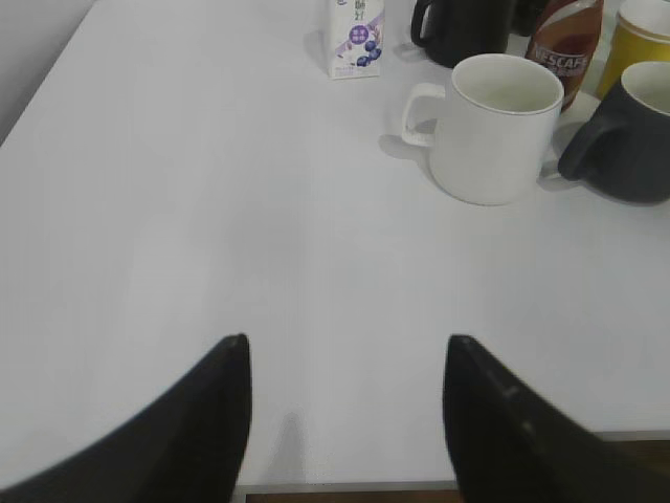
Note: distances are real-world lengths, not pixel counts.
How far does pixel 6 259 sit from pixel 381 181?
0.282 m

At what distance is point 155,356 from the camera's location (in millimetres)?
314

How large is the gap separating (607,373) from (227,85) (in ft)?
1.356

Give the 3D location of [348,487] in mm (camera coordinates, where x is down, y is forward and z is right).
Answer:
(130, 266, 7)

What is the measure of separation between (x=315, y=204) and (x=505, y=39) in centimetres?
29.6

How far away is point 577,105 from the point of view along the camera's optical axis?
1.673 ft

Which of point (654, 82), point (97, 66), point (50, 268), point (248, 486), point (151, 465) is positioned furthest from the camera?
point (97, 66)

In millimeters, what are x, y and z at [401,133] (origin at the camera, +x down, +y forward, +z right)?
(-83, 425, 55)

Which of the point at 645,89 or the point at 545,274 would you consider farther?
the point at 645,89

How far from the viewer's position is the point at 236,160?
440mm

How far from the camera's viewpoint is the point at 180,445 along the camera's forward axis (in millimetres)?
75

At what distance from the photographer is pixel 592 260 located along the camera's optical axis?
1.218ft

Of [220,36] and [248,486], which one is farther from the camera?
[220,36]

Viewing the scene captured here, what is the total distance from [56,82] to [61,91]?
0.79 inches

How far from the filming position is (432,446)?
11.03 inches

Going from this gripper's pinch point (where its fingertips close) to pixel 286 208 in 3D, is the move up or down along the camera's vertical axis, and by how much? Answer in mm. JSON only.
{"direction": "up", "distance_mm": 56}

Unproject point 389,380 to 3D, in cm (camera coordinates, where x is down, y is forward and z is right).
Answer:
(8.7, 30.6, 3.3)

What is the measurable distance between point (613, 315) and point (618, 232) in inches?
3.21

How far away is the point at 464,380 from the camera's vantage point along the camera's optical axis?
0.102 metres

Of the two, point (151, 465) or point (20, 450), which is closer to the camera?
point (151, 465)

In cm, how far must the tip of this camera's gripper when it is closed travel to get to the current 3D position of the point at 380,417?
18.5

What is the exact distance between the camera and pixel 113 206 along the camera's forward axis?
40.0 cm

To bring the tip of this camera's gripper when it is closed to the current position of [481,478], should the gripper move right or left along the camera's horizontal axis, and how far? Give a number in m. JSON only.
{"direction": "right", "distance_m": 0.024}

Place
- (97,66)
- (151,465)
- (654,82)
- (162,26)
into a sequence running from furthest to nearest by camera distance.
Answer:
(162,26)
(97,66)
(654,82)
(151,465)

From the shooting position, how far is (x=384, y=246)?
377 millimetres

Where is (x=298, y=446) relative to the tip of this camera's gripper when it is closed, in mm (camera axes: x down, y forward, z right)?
(80, 159, -22)

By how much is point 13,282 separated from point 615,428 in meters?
0.385
